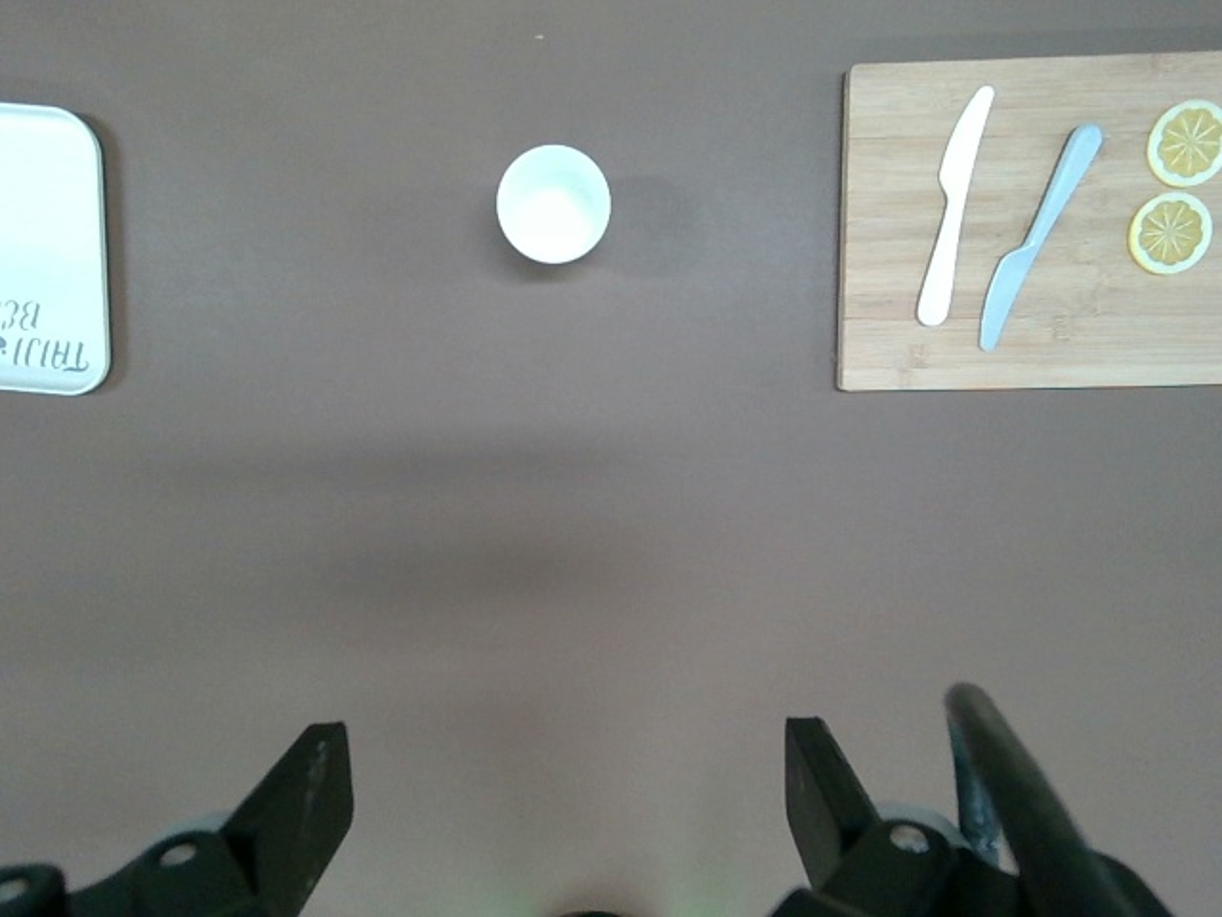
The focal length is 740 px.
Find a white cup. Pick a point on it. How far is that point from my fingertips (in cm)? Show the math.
Where the fingertips would meet: pixel (567, 730), depth ≈ 16.4 cm
White cup: pixel (554, 195), depth ≈ 53.5 cm
Forward = object depth - fingertip depth = 53.5 - 16.4 = 37.1 cm
Right of the fingertips ≈ -3.3 cm
Down from the fingertips ≈ -25.2 cm
Straight-line distance = √(forward² + right² + down²) = √(37.1² + (-3.3)² + (-25.2)²) = 45.0 cm
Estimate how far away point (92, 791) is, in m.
0.67
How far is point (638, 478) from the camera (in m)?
0.61
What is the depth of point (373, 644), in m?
0.64
